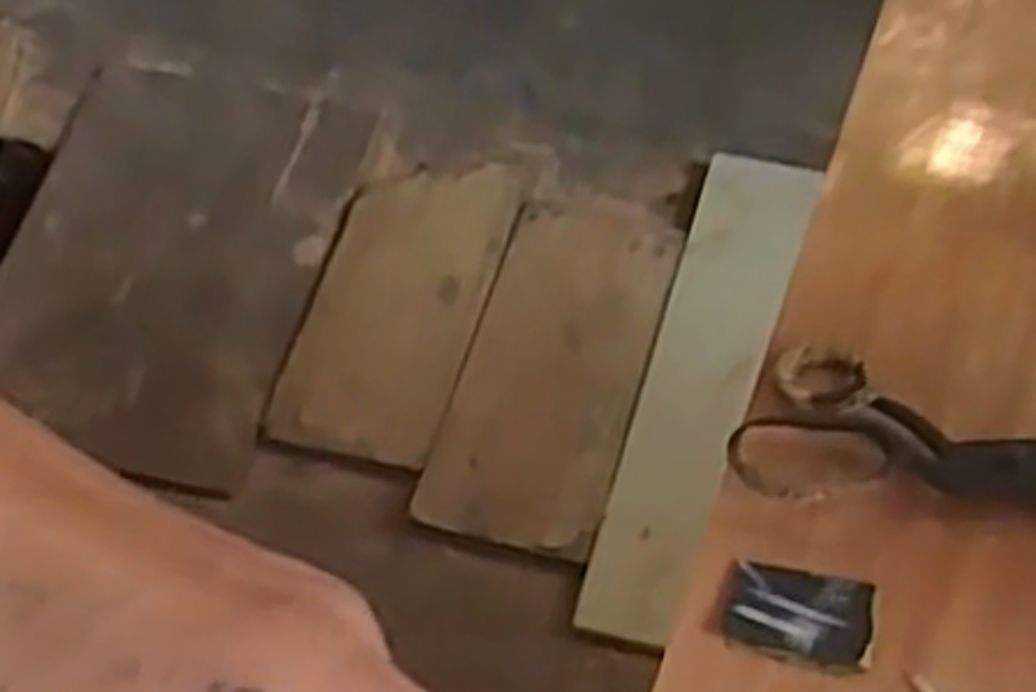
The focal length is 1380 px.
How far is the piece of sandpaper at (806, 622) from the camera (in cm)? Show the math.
Edge pixels: (717, 602), (874, 634)
Actual span ≈ 6.3 cm
Apparent span = √((874 − 717)² + (634 − 602)²) = 160 px
Distance = focal length × actual span ÷ apparent span = 1380 × 6.3 ÷ 160 = 54.3 cm
